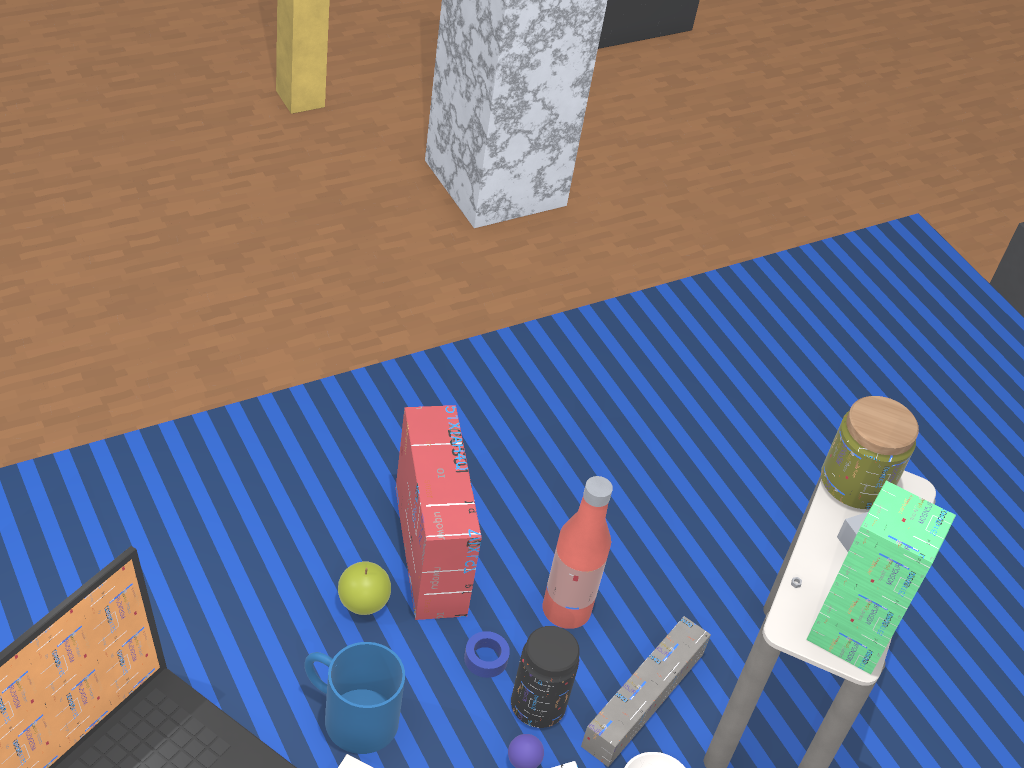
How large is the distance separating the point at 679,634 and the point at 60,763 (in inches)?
27.61

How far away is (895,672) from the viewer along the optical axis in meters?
1.779

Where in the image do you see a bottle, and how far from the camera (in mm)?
[580, 559], 1665 mm

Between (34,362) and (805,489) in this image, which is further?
(34,362)

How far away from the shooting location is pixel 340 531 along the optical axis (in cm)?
181.9

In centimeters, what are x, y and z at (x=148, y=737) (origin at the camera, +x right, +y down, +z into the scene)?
(-39.1, 38.0, 158.2)

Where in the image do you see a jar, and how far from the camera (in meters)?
(869, 450), 1.514 meters

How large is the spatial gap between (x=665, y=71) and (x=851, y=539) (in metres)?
2.533

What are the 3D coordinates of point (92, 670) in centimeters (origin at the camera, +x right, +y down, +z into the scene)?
(-43.7, 29.9, 153.4)

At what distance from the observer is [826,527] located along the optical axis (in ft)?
5.093

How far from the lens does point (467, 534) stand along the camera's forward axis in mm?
1644

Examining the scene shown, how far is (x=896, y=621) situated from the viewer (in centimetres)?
136.7

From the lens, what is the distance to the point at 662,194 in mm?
3496

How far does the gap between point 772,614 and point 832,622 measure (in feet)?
0.232

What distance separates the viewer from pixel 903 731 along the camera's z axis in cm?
172.3

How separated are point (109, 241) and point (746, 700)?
204.4cm

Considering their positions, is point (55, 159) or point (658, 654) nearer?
point (658, 654)

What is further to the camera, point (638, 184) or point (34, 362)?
point (638, 184)

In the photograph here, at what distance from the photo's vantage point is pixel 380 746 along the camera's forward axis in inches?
63.57
